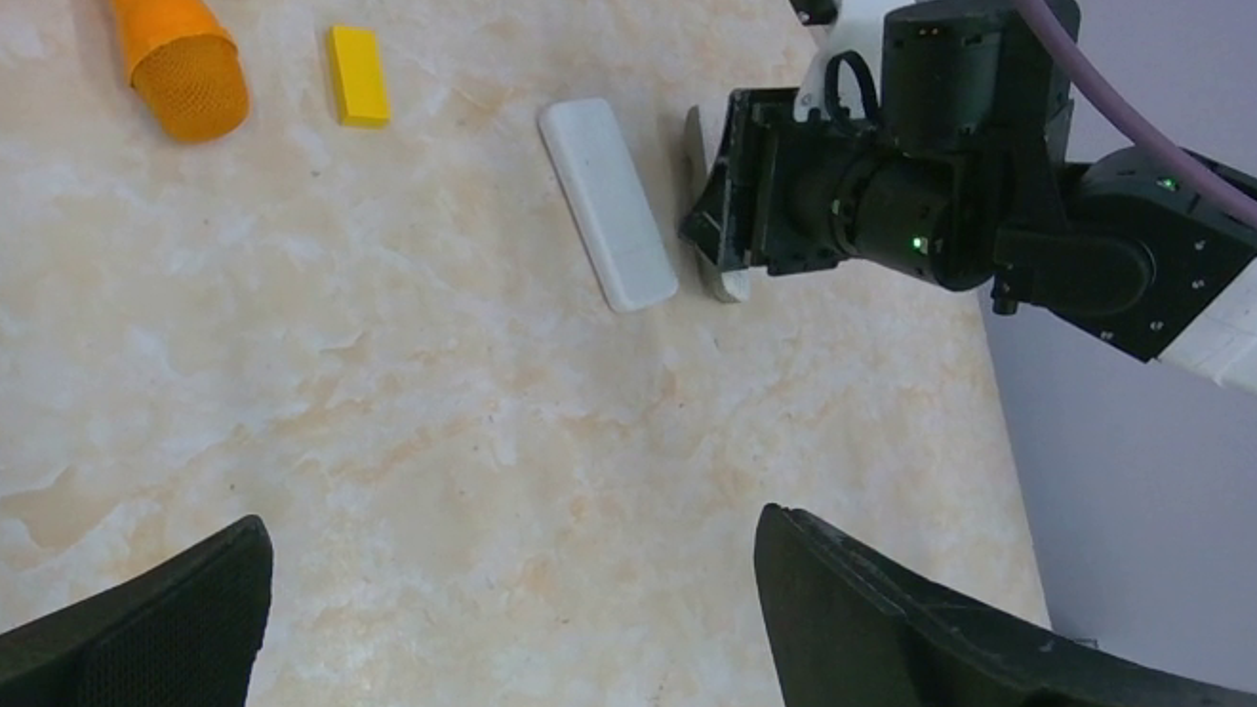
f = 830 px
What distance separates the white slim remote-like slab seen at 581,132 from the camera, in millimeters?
around 504 mm

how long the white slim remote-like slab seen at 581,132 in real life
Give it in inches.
around 5.2 in

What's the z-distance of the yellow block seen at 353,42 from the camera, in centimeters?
around 43.0 cm

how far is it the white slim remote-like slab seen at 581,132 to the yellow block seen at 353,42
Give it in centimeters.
around 14.7 cm

